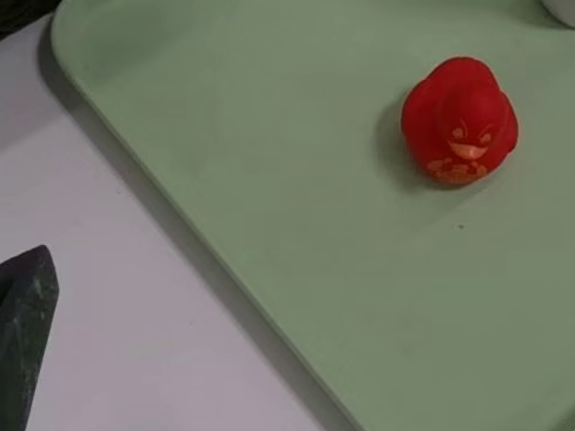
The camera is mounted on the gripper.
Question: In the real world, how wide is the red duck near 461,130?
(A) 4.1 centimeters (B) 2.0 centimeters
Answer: (A) 4.1 centimeters

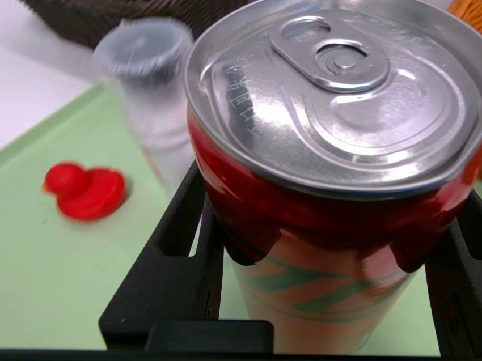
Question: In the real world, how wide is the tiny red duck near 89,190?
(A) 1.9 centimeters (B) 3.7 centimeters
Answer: (B) 3.7 centimeters

